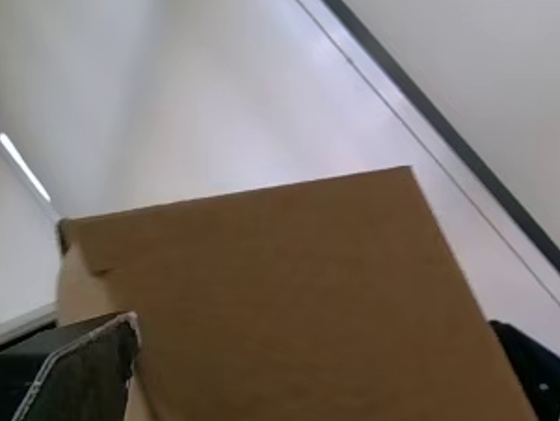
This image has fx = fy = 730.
[request] I'd like to know which is nearer the camera: pixel [365, 397] or pixel [49, 366].
[reply] Pixel [49, 366].
[request] Please tell me the depth of pixel [153, 244] as seen from the camera. Give it in cm.
[reply] 11.2 cm.
[request] What depth does the camera see pixel [263, 343] at (cm)?
[reply] 11.0 cm.
[request] 8 cm — is pixel [270, 293] closer than that to the camera? True or false?
[reply] False.
[request] Tell me how far into the scene pixel [354, 416] sits, measured from the camera. Give it in cm.
[reply] 10.9 cm.
[request] I'd like the distance from the camera to pixel [211, 405]. Give it in cm.
[reply] 10.2 cm.
[request] What's the length of the vector from pixel [270, 293] to pixel [211, 405] (cm)?
[reply] 2.2 cm.
